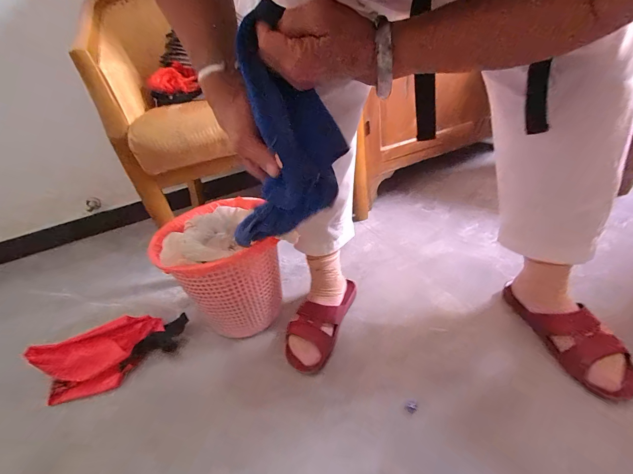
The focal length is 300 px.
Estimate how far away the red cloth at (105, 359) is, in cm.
63.8
